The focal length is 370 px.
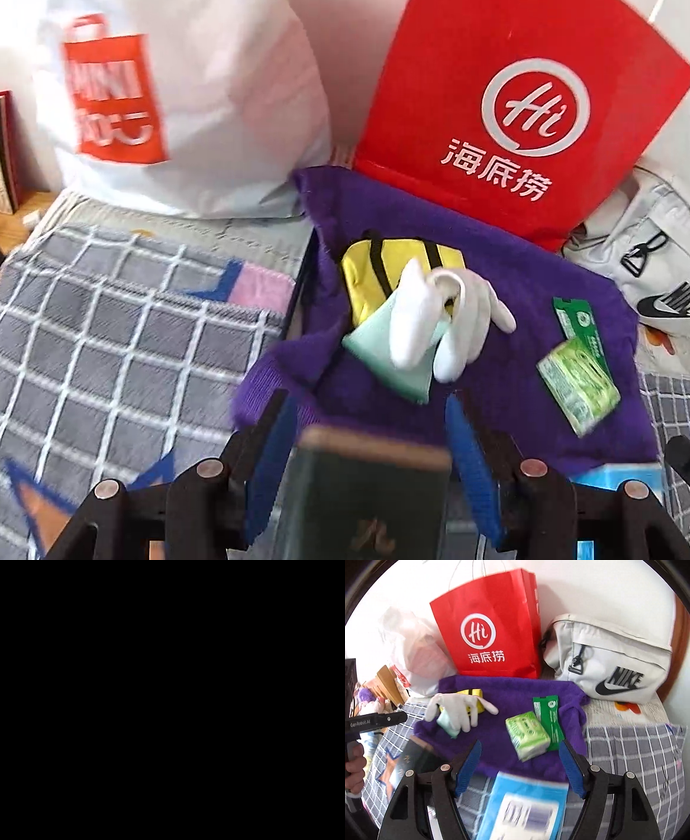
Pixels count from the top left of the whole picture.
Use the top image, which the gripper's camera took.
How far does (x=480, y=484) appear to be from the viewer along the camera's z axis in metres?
0.073

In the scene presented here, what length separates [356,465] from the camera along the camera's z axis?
15.1cm

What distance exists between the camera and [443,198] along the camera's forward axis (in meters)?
0.307

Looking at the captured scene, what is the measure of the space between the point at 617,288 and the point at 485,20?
0.311 meters

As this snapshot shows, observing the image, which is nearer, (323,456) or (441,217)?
(323,456)

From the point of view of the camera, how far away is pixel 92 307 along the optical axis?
21.6cm

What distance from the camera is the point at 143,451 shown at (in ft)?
0.583

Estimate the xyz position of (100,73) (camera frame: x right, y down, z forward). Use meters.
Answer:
(-0.138, -0.117, 0.145)

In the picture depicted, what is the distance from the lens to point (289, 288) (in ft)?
0.878

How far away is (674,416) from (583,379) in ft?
0.819

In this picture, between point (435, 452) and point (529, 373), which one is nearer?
point (435, 452)

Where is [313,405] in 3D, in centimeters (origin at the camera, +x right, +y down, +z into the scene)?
(-1.7, 6.7, 18.7)

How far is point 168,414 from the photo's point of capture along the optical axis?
0.639ft

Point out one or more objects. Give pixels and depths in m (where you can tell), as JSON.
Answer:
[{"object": "red paper bag", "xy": [525, 91], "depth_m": 0.211}, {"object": "white glove", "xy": [437, 316], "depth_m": 0.186}, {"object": "purple cloth", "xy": [496, 262], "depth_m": 0.319}, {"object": "yellow pouch", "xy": [377, 262], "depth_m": 0.265}, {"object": "mint-green soft pack", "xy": [395, 363]}, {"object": "cluttered wooden desk", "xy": [0, 229]}]

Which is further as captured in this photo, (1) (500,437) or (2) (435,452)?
(2) (435,452)

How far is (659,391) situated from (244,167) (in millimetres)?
504

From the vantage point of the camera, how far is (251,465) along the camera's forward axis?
0.251ft

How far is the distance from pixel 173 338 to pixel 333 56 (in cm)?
29.0
